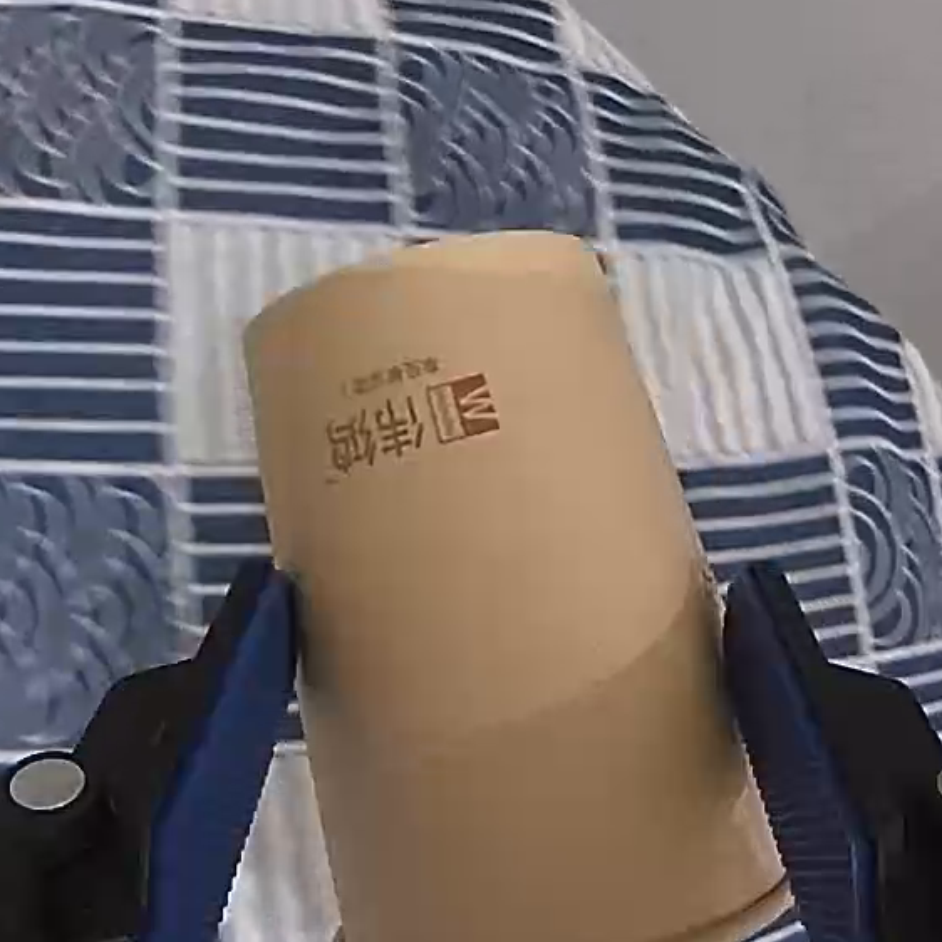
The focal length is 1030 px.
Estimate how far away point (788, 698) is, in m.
0.091
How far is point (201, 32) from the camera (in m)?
0.313
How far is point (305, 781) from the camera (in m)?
0.245
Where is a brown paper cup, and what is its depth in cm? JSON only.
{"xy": [532, 778], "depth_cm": 10.2}
